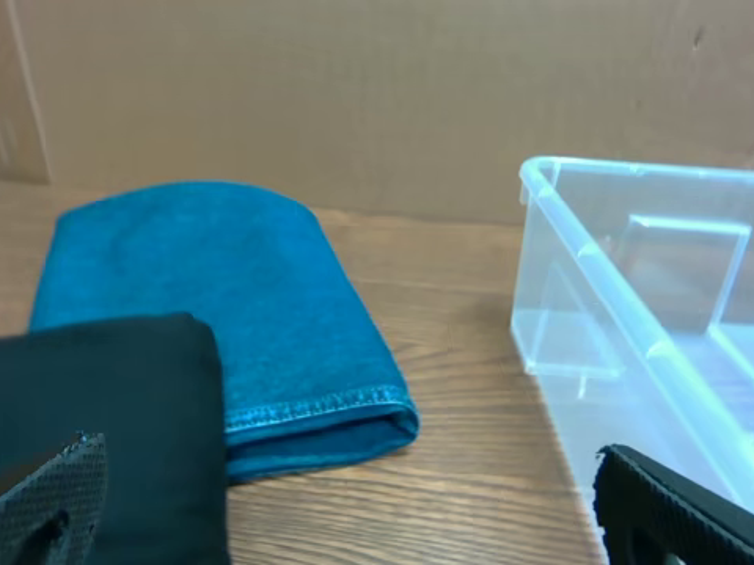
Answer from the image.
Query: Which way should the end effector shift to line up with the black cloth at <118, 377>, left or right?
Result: My answer: left.
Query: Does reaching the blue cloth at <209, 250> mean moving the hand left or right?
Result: The blue cloth at <209, 250>? left.
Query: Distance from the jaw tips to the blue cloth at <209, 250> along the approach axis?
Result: Around 29.8 centimetres forward.
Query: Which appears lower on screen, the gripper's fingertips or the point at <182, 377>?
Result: In the shot, the gripper's fingertips appear lower than the point at <182, 377>.
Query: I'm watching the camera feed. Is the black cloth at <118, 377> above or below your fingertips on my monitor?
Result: The black cloth at <118, 377> appears above the fingertips in the image.
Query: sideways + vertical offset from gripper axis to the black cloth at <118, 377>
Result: Shift 10.7 centimetres left and 7.1 centimetres down.
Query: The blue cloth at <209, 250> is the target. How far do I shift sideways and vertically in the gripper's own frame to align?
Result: You'd move 10.9 centimetres left and 7.9 centimetres down.
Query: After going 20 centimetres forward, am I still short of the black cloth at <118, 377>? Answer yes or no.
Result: no
